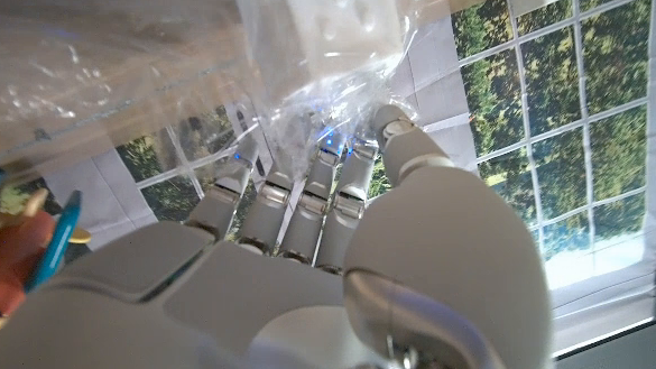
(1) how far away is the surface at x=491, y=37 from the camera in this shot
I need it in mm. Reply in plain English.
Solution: The distance between the lens and the surface at x=491, y=37 is 520 millimetres.
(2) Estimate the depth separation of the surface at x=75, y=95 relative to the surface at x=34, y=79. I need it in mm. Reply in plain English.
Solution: In this image, the surface at x=75, y=95 is behind the surface at x=34, y=79 by roughly 42 millimetres.
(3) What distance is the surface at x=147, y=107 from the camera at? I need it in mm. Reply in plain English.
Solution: Along the camera's viewing axis, the surface at x=147, y=107 is 286 millimetres out.
